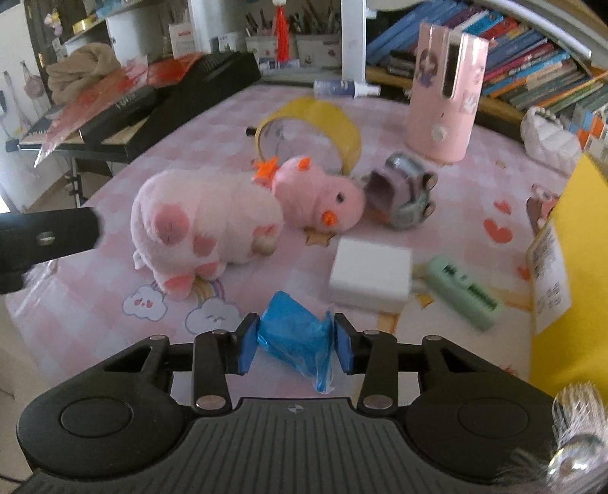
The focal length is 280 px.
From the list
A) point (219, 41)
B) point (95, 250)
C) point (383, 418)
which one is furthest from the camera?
point (219, 41)

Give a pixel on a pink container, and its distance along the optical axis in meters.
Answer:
(445,99), 0.237 meters

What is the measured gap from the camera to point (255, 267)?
0.210 metres

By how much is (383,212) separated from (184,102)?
1.272 ft

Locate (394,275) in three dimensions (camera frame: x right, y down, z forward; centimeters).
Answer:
(6.2, 1.4, 16.8)

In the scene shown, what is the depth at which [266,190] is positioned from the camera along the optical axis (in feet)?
0.639

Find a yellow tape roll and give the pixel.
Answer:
(310, 122)

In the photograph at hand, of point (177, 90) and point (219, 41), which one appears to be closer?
point (177, 90)

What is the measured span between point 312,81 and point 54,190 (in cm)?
209.3

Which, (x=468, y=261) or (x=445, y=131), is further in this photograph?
(x=445, y=131)

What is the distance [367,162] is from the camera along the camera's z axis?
0.295 meters

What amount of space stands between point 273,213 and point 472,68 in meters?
0.255

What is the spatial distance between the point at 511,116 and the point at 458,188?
0.290m

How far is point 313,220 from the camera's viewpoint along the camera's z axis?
0.698ft

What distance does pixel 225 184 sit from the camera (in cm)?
17.6

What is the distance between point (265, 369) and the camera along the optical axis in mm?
160

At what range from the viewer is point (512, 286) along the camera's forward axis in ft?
0.596

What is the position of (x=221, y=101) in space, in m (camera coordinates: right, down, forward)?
(-0.133, -0.280, 0.462)

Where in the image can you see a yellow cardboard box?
(574, 258)

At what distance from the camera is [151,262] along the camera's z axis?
0.570 feet

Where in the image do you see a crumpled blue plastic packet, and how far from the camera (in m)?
[300, 336], 0.121 m

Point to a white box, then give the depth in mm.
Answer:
(371, 274), 171 mm

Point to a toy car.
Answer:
(403,192)
